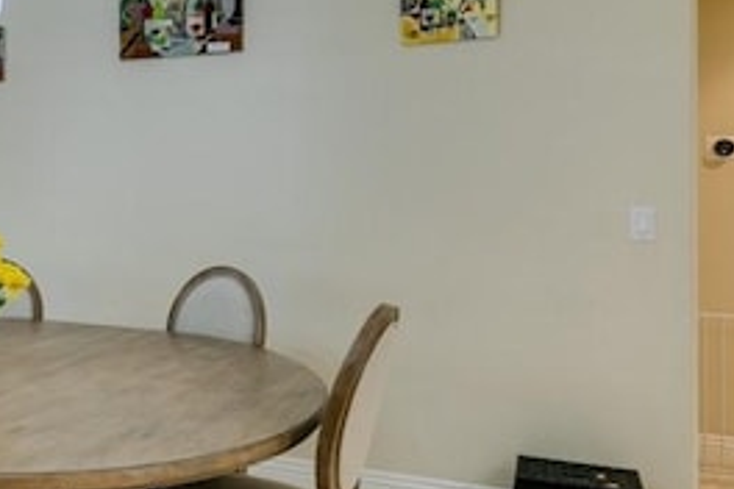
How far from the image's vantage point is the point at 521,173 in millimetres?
3157

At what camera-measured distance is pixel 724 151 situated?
4164mm

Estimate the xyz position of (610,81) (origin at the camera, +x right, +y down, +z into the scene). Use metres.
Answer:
(0.83, -0.60, 3.07)

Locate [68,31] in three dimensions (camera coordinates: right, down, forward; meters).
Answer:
(-1.43, -1.02, 3.42)

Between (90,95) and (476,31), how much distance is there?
1.73 m

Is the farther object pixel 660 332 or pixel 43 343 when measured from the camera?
pixel 660 332

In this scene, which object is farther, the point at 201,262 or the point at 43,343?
the point at 201,262

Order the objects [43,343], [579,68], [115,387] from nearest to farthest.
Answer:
[115,387] → [43,343] → [579,68]

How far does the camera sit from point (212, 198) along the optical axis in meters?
3.36

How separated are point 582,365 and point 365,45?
146 cm

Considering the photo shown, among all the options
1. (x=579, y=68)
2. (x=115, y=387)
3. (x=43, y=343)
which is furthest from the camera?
(x=579, y=68)

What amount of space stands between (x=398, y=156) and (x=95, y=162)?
4.60ft

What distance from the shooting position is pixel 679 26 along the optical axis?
119 inches

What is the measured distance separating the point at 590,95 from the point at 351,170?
908 mm

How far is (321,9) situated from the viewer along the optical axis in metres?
3.22

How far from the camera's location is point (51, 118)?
3.49 m

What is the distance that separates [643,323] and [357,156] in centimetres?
118

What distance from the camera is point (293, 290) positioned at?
333cm

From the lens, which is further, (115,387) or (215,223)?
(215,223)

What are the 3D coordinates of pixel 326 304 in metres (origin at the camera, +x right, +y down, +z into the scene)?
(-0.19, 0.24, 3.32)

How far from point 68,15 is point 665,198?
2616 mm

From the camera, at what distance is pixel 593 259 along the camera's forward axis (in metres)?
3.15

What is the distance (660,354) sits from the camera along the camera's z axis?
10.3ft
